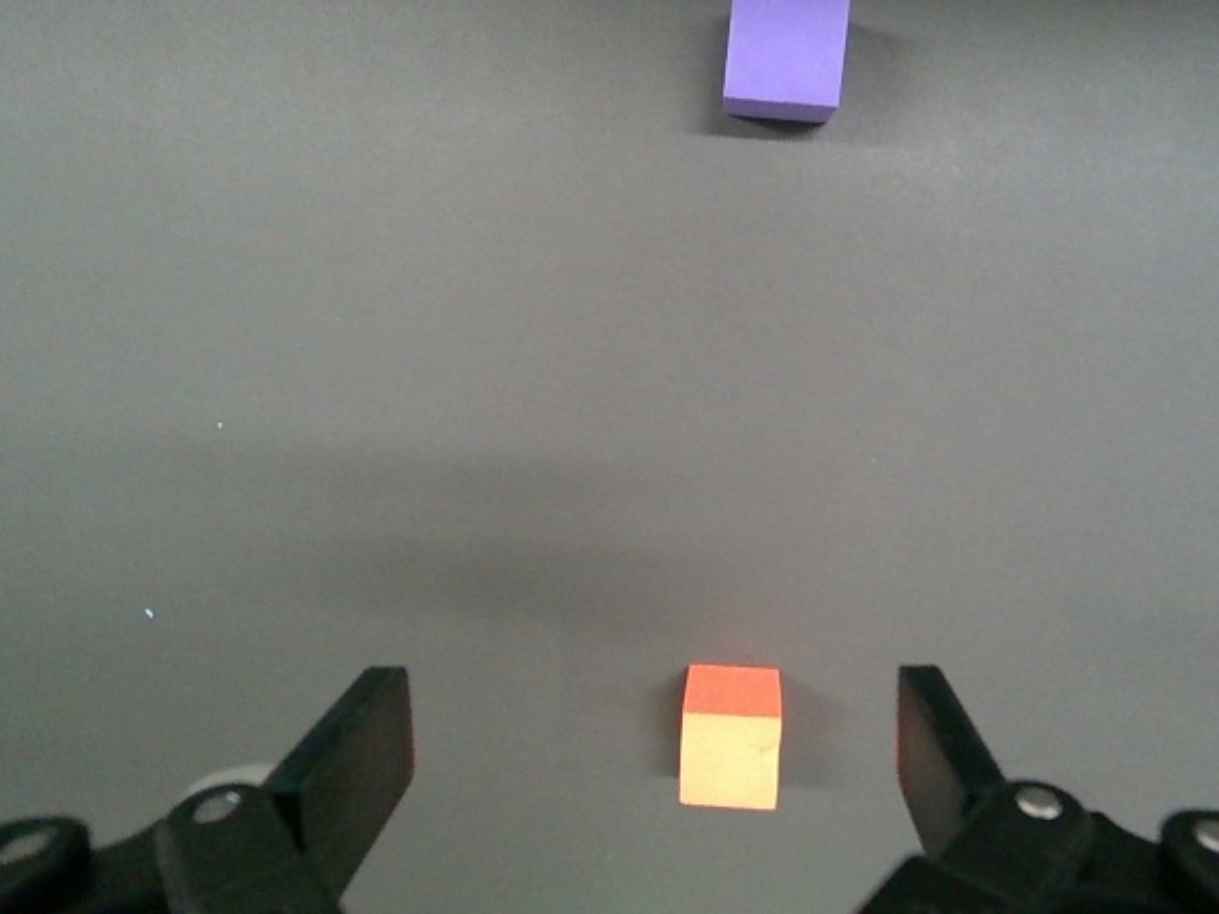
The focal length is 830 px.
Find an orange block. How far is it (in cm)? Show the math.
Pixel: (732, 709)
Endpoints: (727, 807), (733, 668)
Apparent size = sqrt((733 - 727)^2 + (807 - 668)^2) = 139 px
Physical size: about 8.2 cm
Depth = focal length * physical size / apparent size = 830 * 8.2 / 139 = 49.0 cm
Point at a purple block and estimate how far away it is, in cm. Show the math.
Pixel: (788, 28)
Endpoints: (727, 45), (843, 56)
Apparent size = sqrt((843 - 727)^2 + (56 - 45)^2) = 117 px
Physical size: about 6.0 cm
Depth = focal length * physical size / apparent size = 830 * 6.0 / 117 = 42.6 cm
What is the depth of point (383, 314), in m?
0.525
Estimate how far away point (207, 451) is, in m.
0.551
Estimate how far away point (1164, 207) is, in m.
0.481
